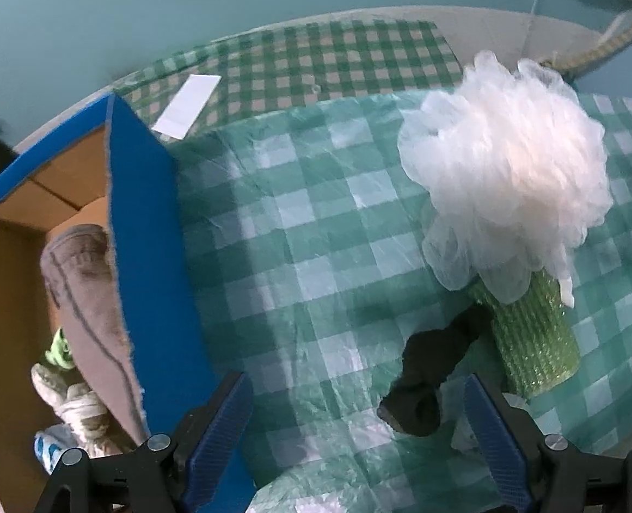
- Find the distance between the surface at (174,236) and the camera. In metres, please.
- 0.252 m
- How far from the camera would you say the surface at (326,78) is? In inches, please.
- 28.1 in
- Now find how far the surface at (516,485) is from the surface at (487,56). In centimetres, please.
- 24.3 cm
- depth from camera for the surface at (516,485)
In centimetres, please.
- 5.5 cm
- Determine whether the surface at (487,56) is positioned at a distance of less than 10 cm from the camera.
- No
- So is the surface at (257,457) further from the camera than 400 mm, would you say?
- No
